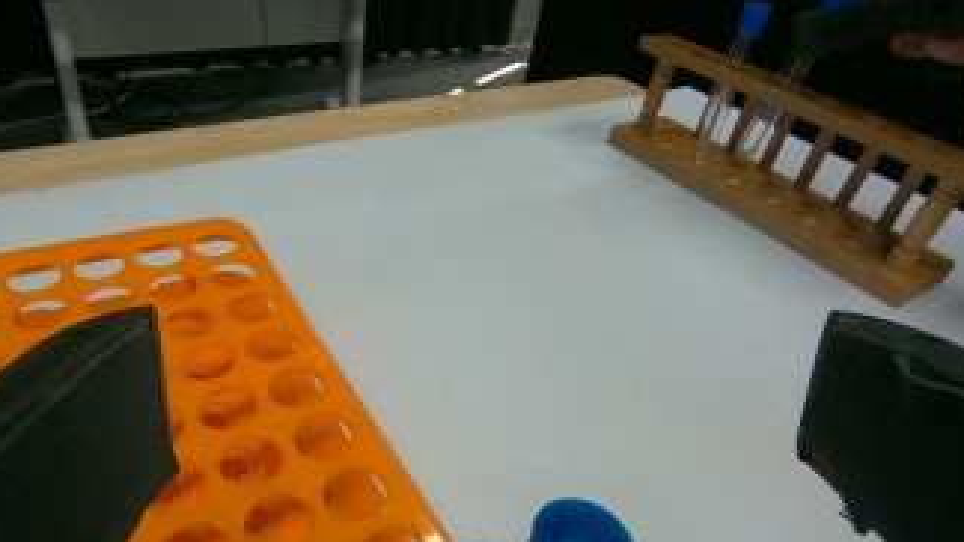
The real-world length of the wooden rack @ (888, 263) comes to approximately 21 centimetres.
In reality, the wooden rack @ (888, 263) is 9 centimetres wide.
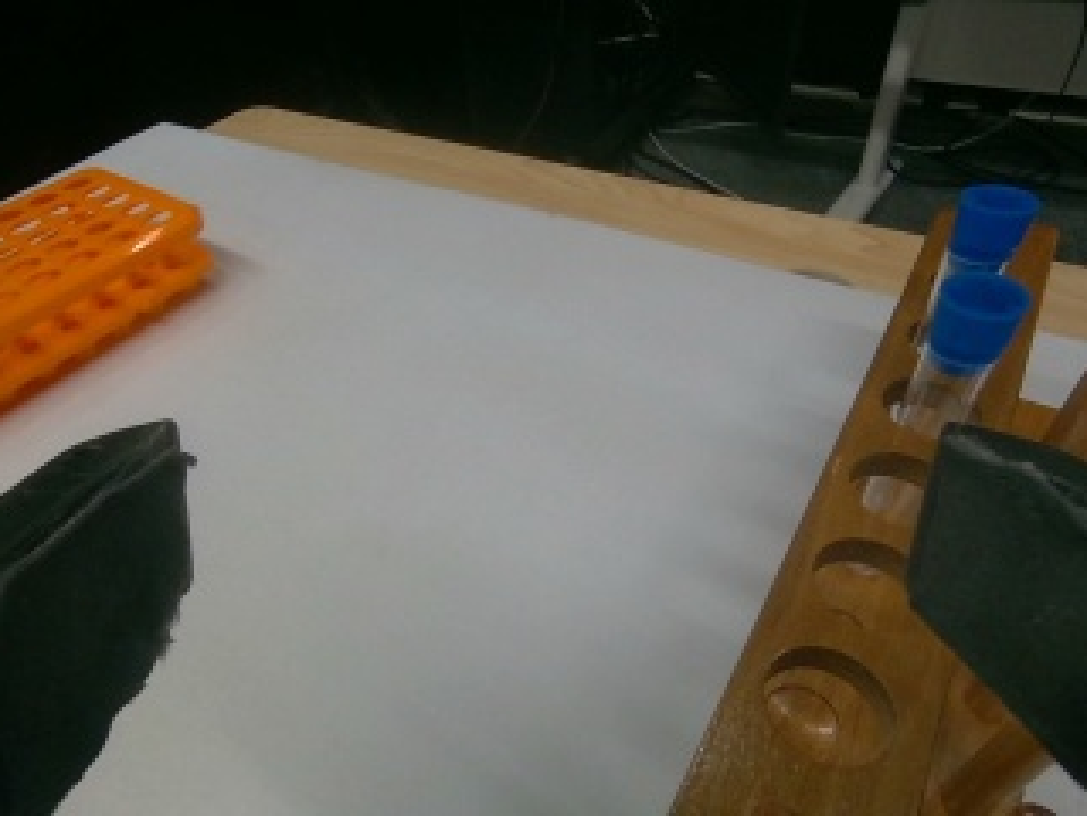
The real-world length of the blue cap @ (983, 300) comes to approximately 2 centimetres.
